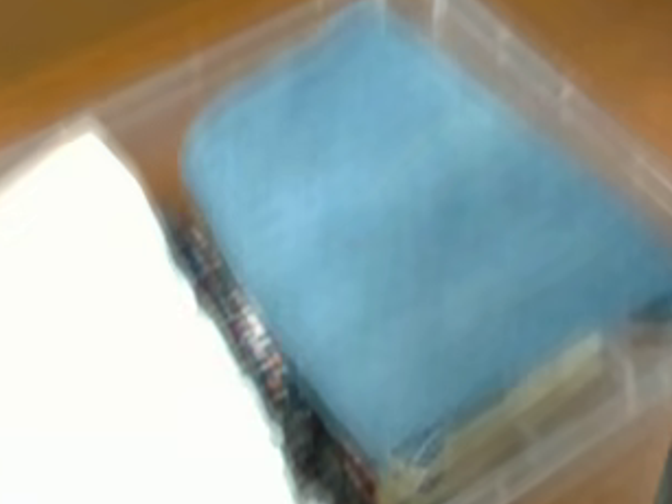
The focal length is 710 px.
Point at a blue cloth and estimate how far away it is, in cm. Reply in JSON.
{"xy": [436, 253], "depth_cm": 32.6}
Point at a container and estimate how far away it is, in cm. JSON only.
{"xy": [659, 356], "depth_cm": 41.7}
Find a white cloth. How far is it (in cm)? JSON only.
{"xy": [22, 345], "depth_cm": 32.8}
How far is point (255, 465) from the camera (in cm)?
28.3
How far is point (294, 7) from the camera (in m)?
0.613
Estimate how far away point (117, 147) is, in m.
0.546
